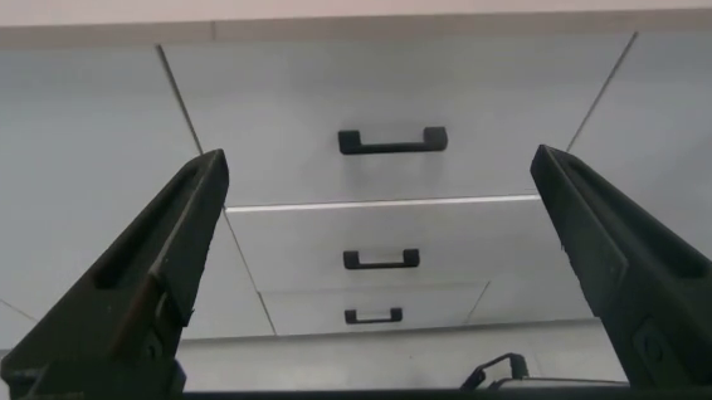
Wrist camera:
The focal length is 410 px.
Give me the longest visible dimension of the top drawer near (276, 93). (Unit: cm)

34.4 cm

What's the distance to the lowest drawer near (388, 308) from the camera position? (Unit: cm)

70.6 cm

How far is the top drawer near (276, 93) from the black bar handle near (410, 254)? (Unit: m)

0.308 m

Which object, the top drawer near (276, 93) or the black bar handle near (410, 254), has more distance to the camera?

The black bar handle

